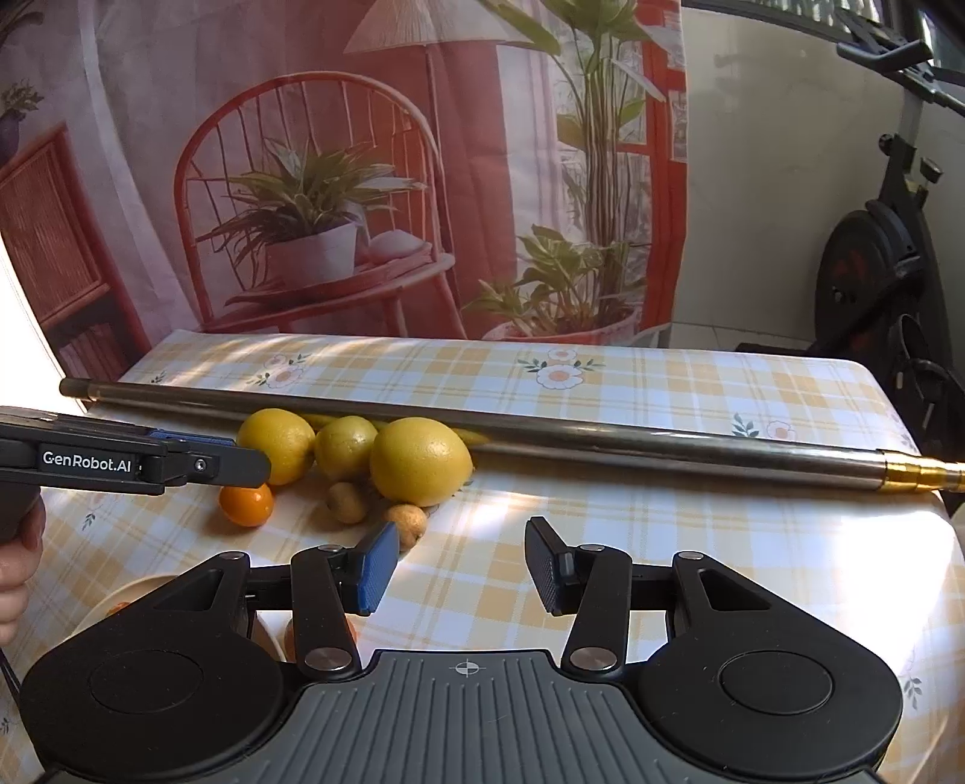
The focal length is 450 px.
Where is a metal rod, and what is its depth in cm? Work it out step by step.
Location: (487, 433)
Edges: (510, 455), (514, 414)
Size in the image = √((514 - 510)² + (455 - 414)²) = 41 px
Physical size ≈ 2.7 cm
Depth = focal length · physical size / size in the image = 450 · 2.7 / 41 = 29.6 cm
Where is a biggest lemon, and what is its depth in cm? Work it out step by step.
Location: (420, 461)
Edges: (371, 450), (470, 473)
Size in the image = √((470 - 371)² + (473 - 450)²) = 102 px
Physical size ≈ 6.1 cm
Depth = focal length · physical size / size in the image = 450 · 6.1 / 102 = 26.9 cm
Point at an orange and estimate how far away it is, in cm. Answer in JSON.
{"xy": [246, 507], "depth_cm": 27.2}
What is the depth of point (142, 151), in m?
0.434
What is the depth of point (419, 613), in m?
0.229
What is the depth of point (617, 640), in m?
0.060
